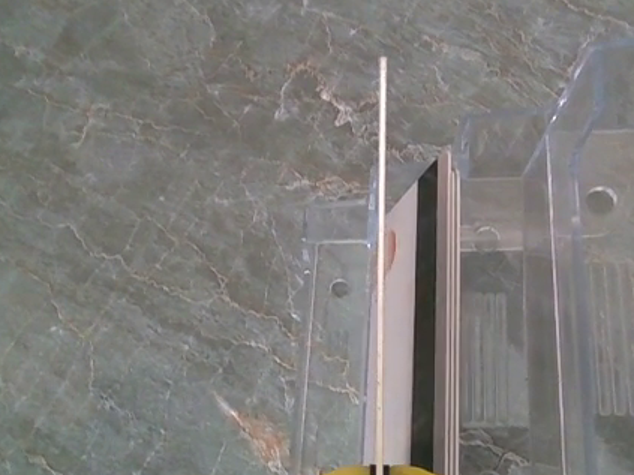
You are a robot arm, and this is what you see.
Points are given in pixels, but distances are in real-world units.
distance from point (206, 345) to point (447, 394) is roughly 0.111 metres
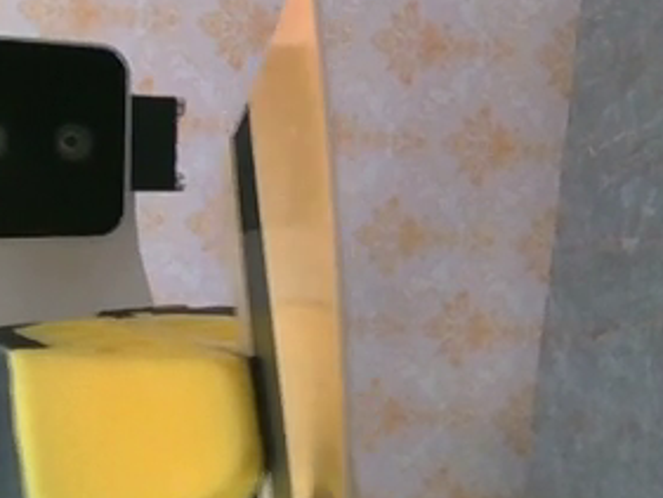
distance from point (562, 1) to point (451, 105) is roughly 0.111 metres
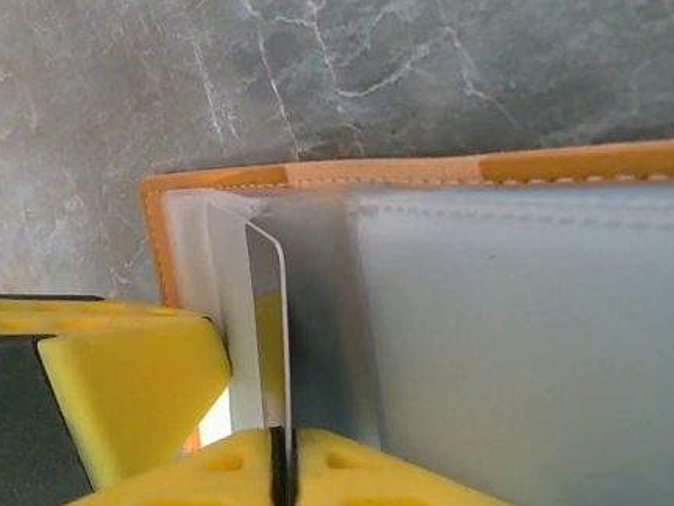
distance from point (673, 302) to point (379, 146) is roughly 0.046 metres
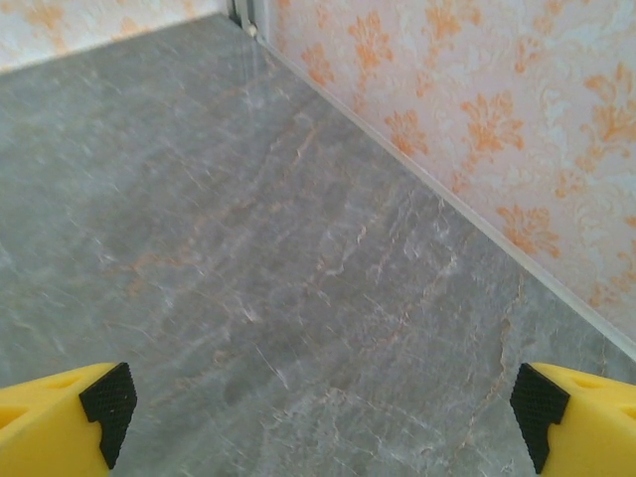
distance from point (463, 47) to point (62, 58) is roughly 0.365 metres
